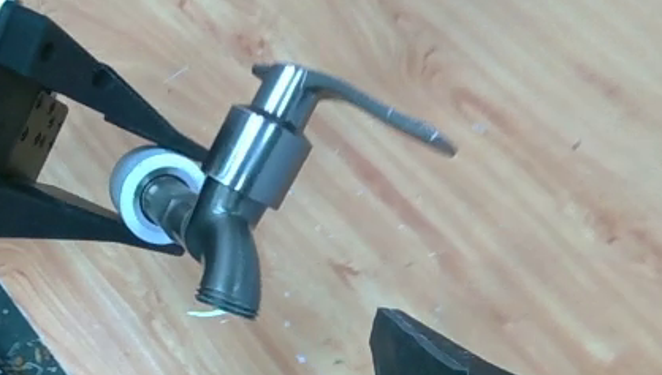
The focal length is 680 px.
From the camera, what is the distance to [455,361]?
112mm

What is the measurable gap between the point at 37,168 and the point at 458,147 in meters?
0.329

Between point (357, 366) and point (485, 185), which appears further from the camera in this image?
point (485, 185)

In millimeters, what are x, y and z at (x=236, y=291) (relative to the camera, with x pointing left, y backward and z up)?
(28, -199, -31)

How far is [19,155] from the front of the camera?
0.272m

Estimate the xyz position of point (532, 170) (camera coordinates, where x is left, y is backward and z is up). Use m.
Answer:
(-0.143, -0.533, 0.011)

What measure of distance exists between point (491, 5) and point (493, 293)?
0.754 feet

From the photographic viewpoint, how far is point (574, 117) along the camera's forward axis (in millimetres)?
548

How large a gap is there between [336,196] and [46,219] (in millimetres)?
290

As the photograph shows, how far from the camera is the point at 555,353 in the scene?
0.490 metres

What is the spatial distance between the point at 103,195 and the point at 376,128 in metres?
0.215

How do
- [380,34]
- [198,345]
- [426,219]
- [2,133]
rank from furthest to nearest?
[380,34]
[426,219]
[198,345]
[2,133]

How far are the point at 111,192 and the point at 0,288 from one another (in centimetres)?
28.0

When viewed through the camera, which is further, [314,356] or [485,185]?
[485,185]

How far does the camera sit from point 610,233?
0.520m

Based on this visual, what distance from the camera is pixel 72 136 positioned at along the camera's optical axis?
20.61 inches

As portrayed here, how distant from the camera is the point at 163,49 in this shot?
1.813ft

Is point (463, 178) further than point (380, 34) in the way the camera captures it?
No

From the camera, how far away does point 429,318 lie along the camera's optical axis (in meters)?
0.493

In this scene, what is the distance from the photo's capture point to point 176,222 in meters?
0.241

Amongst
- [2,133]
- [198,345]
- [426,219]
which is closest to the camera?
[2,133]

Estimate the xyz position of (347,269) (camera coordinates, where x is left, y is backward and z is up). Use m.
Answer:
(-0.010, -0.501, -0.060)

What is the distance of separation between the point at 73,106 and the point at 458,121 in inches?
11.86
